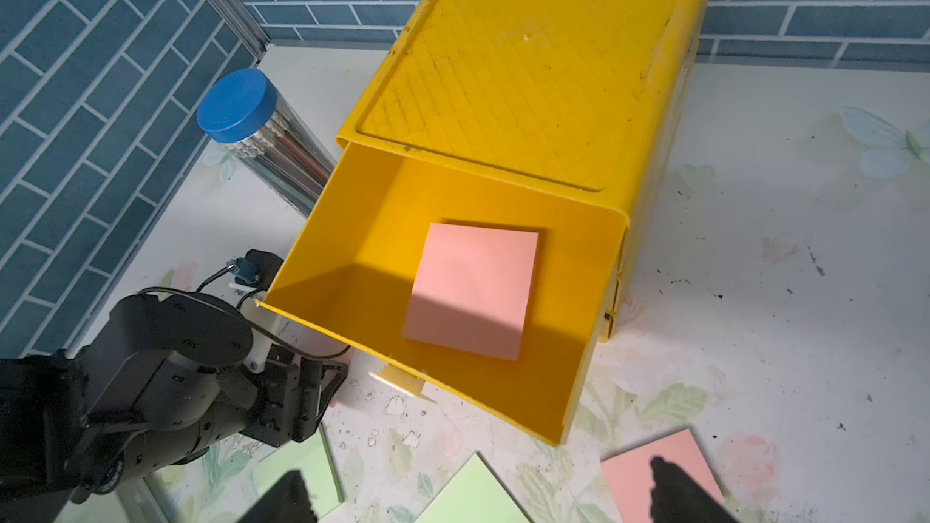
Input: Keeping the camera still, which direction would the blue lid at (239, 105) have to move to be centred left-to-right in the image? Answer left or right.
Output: Right.
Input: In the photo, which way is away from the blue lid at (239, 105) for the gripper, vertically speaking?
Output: Down.
